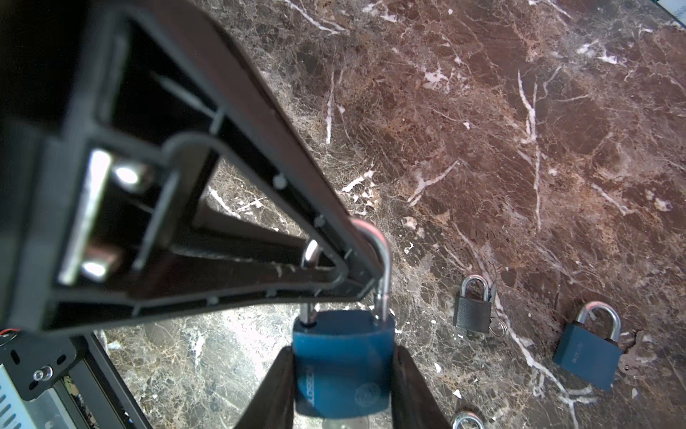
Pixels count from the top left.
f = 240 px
- How wide is the grey padlock @ (470, 317), so I know how far to open the claw (meters)? Tell me briefly.
- Around 0.033 metres, I'd say.
- Camera-to-grey padlock @ (470, 317) range (meters)? Answer in a sentence.
- I'd say 0.232 metres.
- What is the distance between the camera and the steel shackle @ (370, 231) (meters)? Tell me briefly.
- About 0.080 metres.
